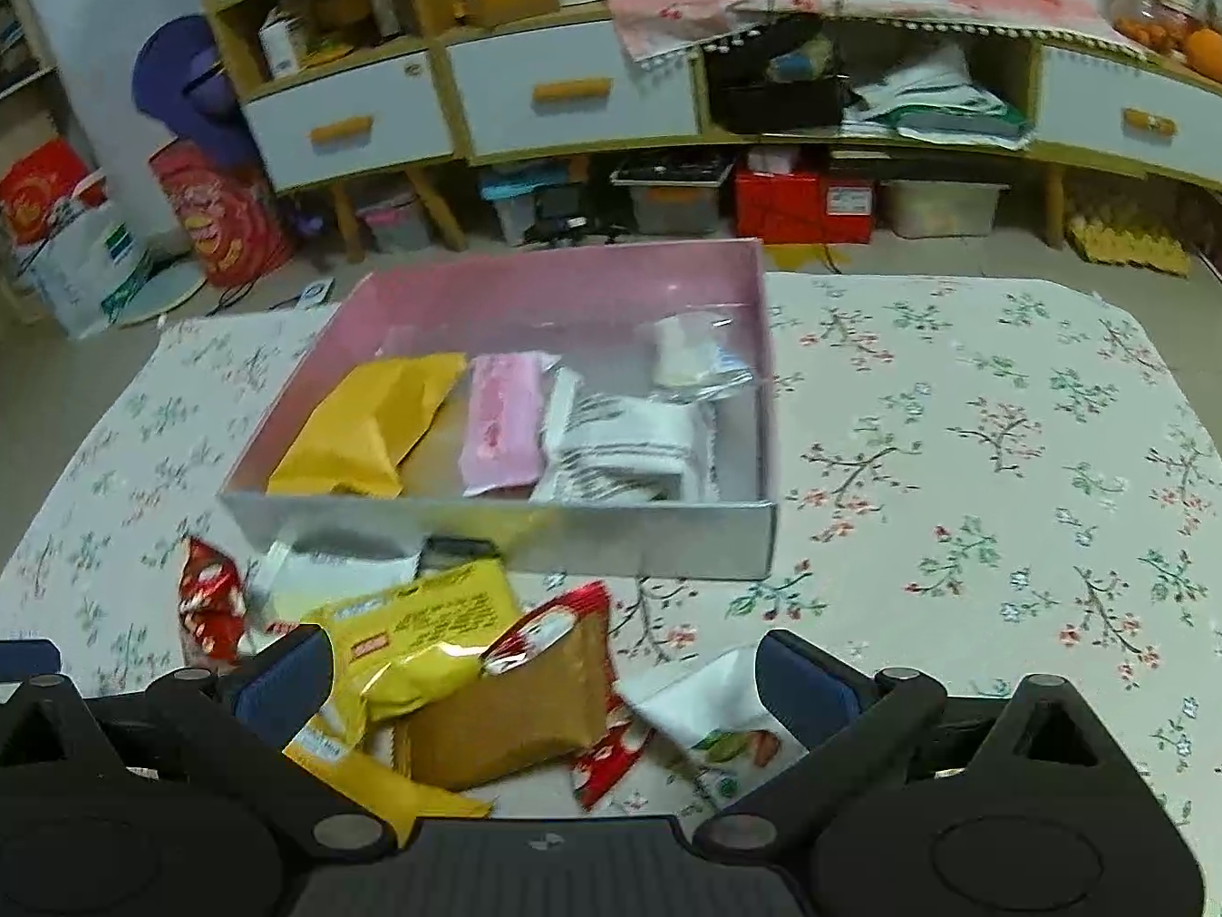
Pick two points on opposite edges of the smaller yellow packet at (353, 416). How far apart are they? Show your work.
Physical size ≈ 5.2 cm
Endpoints: (321, 400), (412, 447)
Apparent size = √((412 - 321)² + (447 - 400)²) = 102 px
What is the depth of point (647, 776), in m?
0.215
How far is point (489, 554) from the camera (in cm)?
27.7
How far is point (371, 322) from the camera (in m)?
0.427
